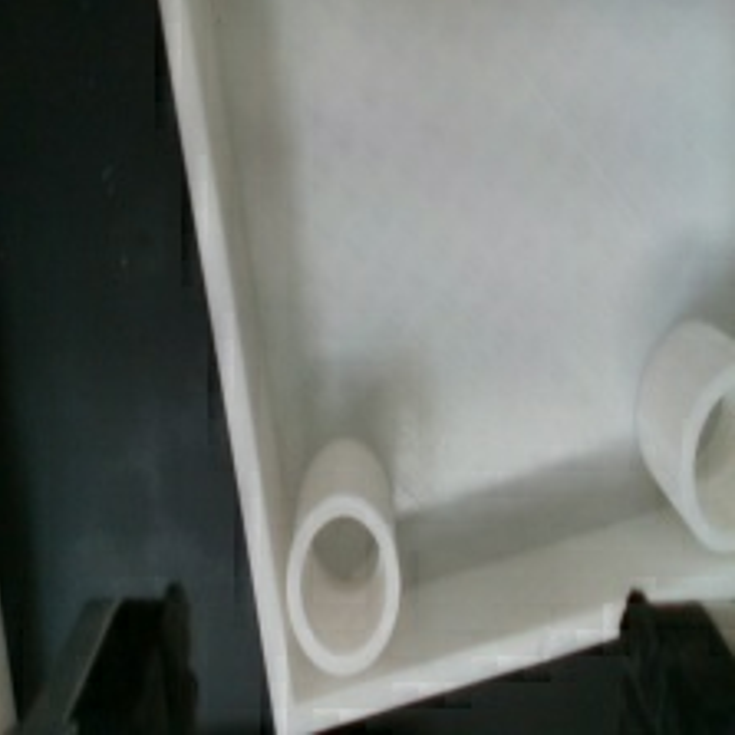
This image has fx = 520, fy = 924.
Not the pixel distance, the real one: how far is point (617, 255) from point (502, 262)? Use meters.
My estimate is 0.037 metres.
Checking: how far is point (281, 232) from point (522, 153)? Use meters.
It's about 0.075 metres.
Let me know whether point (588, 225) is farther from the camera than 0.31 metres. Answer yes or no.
No
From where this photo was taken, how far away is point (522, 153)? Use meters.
0.159 metres or so.
